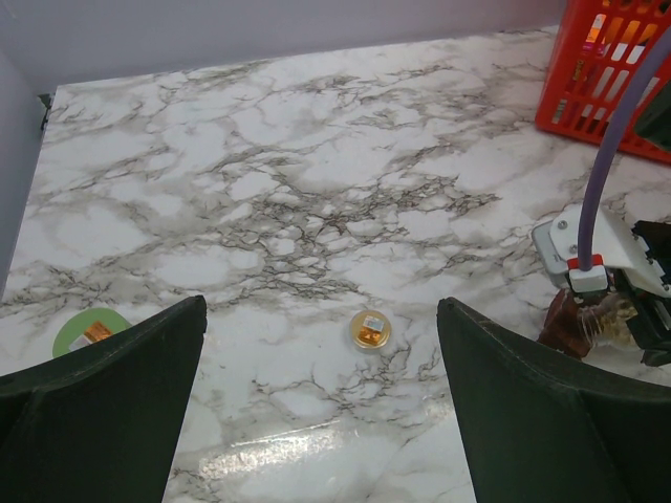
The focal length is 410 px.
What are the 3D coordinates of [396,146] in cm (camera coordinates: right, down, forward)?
(7.5, -14.1, 52.5)

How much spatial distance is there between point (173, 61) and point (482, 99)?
459mm

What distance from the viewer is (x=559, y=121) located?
509 mm

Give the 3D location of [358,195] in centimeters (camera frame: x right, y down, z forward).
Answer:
(2.3, -7.2, 48.3)

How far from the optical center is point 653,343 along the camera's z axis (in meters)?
0.259

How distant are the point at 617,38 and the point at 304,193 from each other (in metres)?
0.358

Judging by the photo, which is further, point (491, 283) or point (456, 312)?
point (491, 283)

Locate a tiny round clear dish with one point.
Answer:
[370,329]

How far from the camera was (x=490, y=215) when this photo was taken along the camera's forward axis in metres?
0.466

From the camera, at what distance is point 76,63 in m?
0.589

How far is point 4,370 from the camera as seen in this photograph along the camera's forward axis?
37.7 cm

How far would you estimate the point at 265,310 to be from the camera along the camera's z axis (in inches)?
16.02

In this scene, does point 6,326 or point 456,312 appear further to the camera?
point 6,326

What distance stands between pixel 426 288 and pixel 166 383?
333 mm

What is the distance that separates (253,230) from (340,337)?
159 millimetres

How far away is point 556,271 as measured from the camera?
0.855 feet

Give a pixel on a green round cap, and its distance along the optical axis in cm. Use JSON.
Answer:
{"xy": [84, 333], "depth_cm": 28.1}

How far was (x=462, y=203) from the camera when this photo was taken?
47.6cm

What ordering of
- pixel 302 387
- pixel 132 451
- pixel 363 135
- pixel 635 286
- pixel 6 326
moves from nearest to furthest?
1. pixel 132 451
2. pixel 635 286
3. pixel 302 387
4. pixel 6 326
5. pixel 363 135
